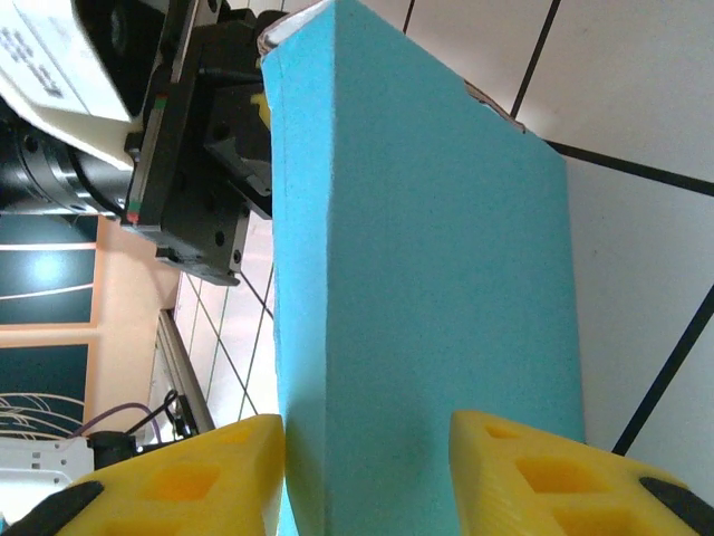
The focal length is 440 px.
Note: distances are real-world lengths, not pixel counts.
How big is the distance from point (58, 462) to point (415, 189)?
530 mm

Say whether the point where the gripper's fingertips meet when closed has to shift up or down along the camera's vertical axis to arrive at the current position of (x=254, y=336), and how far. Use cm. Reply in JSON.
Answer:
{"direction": "down", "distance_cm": 2.8}

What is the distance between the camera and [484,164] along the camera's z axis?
0.12 meters

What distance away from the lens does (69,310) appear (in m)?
0.72

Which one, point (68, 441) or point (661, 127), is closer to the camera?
point (661, 127)

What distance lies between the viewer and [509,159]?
13.4cm

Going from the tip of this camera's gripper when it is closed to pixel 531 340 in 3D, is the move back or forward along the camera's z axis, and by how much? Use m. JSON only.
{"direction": "forward", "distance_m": 0.046}

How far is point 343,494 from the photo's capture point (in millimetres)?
78

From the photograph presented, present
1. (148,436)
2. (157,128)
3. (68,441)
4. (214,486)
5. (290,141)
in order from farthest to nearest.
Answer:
1. (148,436)
2. (68,441)
3. (157,128)
4. (290,141)
5. (214,486)

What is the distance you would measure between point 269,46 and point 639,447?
169 millimetres

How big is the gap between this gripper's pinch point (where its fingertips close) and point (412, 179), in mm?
57

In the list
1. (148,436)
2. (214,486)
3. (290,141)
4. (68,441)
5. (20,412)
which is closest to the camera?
(214,486)

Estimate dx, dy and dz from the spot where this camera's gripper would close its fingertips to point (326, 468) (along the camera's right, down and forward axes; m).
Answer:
(-0.007, 0.000, -0.017)

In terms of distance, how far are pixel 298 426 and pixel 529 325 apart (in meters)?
0.09

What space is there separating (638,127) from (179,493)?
0.17 m

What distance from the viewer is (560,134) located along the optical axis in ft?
0.58

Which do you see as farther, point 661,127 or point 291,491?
point 661,127

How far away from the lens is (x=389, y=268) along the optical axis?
0.09 m

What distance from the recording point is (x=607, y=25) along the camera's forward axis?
0.533 feet

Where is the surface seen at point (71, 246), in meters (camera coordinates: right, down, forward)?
(-0.444, -0.041, 0.681)

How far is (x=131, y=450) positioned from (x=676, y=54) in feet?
2.03

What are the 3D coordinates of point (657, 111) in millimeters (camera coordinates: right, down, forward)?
(102, -55, 148)

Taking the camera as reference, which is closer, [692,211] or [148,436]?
[692,211]

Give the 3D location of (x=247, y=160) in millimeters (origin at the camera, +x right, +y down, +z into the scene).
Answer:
(-33, -34, 133)

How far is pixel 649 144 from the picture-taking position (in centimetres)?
15.0

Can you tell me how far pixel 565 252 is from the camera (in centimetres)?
16.6

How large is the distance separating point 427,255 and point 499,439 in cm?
4.2
